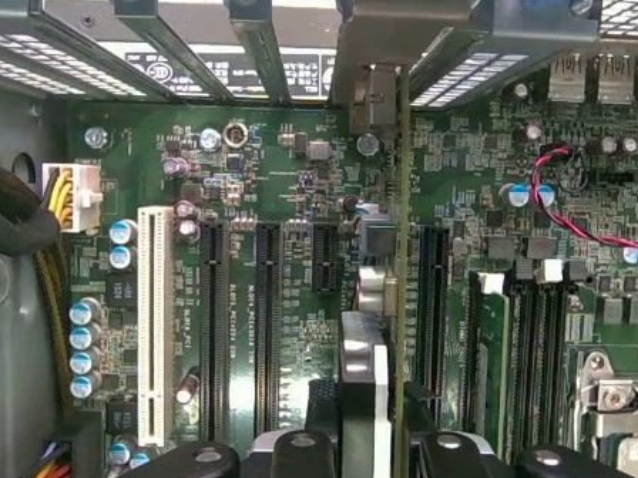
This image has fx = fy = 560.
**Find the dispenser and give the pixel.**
Not visible

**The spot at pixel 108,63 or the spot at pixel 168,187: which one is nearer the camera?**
The spot at pixel 108,63

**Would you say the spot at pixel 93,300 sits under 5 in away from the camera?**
No

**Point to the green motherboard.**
271,157

